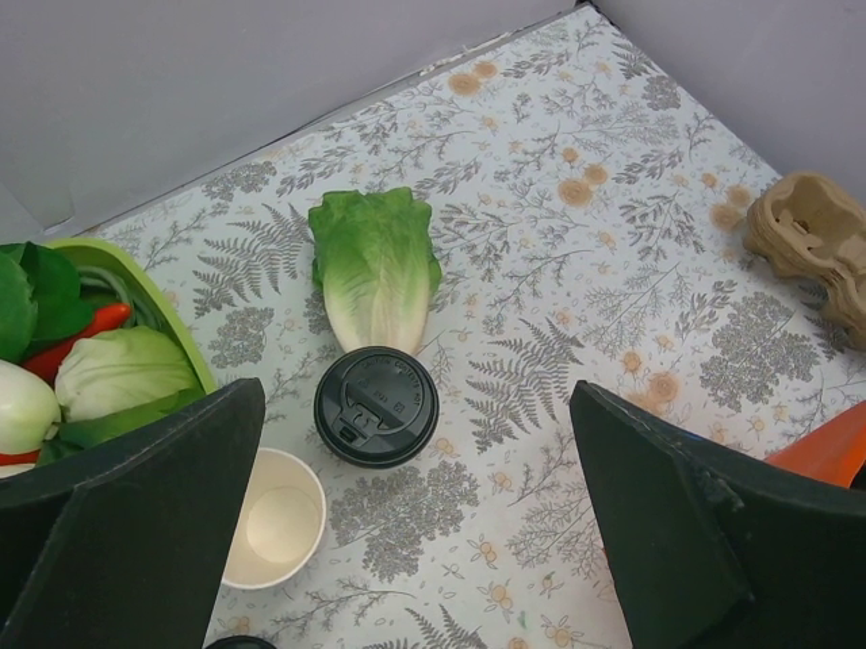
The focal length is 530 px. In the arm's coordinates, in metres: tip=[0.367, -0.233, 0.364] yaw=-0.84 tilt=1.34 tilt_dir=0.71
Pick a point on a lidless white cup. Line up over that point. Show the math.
Lidless white cup: pixel (284, 513)
Where the gripper would land: (378, 524)
Error right in the image ≈ -0.079 m
Error up in the image ≈ 0.006 m
Image right, in the arm's axes = (cos(yaw), sin(yaw)) = (cos(-0.84), sin(-0.84)) = (0.667, -0.745)
Image up, in the arm's axes = (-sin(yaw), cos(yaw)) = (0.745, 0.667)
Move = error right × image right + error up × image up = -0.079 × (0.667, -0.745) + 0.006 × (0.745, 0.667) = (-0.048, 0.063) m
Target = tip + move = (0.367, -0.233) + (-0.048, 0.063) = (0.319, -0.170) m
Distance to move = √((-0.048)² + 0.063²) = 0.079 m
Lined up to begin with (within 0.02 m)? 0.079 ≥ 0.02, so no
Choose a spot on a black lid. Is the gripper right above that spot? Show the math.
Black lid: pixel (376, 399)
Where the gripper would land: (378, 524)
Error right in the image ≈ -0.009 m
Error up in the image ≈ 0.072 m
Image right, in the arm's axes = (cos(yaw), sin(yaw)) = (cos(-0.84), sin(-0.84)) = (0.667, -0.745)
Image up, in the arm's axes = (-sin(yaw), cos(yaw)) = (0.745, 0.667)
Move = error right × image right + error up × image up = -0.009 × (0.667, -0.745) + 0.072 × (0.745, 0.667) = (0.048, 0.055) m
Target = tip + move = (0.367, -0.233) + (0.048, 0.055) = (0.415, -0.178) m
Distance to move = √(0.048² + 0.055²) = 0.073 m
Lined up (within 0.02 m)? 0.073 ≥ 0.02, so no
